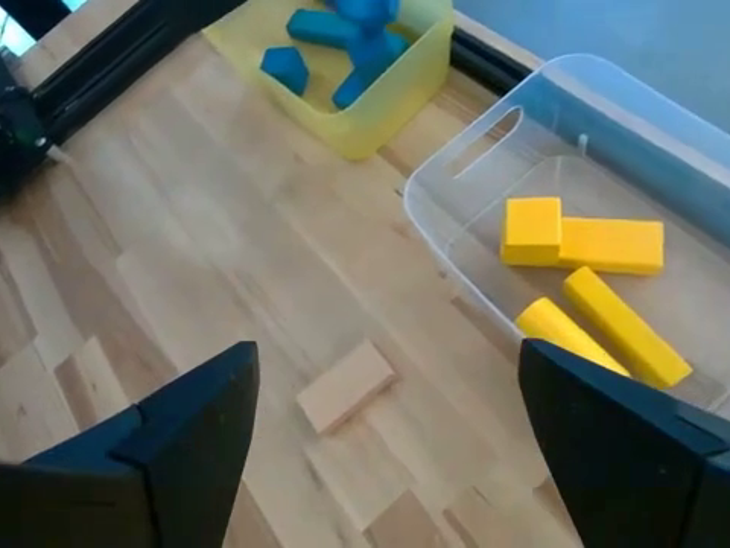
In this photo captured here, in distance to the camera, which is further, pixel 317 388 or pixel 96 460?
pixel 317 388

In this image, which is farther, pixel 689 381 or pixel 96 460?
pixel 689 381

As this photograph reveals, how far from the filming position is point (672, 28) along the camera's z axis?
1352 mm

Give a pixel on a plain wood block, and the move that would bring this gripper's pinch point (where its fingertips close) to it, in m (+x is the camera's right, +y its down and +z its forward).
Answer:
(345, 385), offset (-0.019, 0.052, 0.204)

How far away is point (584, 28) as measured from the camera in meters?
1.424

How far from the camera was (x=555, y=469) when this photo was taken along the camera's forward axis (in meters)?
0.092

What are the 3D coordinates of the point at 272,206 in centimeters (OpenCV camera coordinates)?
(-7.5, -5.5, 40.1)

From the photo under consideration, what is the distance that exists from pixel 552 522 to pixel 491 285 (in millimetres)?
143

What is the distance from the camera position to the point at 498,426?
296mm

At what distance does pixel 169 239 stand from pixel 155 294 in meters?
0.050

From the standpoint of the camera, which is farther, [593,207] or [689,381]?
[593,207]

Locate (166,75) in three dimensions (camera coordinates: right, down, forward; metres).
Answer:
(-0.206, -0.206, 0.501)

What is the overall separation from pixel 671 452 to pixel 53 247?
50.7 cm

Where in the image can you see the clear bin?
[460,169]

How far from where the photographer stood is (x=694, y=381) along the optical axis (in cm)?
28.0

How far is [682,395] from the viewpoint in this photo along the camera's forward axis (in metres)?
0.279

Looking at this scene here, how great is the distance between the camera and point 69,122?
0.496 meters

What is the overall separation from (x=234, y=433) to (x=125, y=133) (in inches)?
18.92

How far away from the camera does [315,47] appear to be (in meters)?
0.458
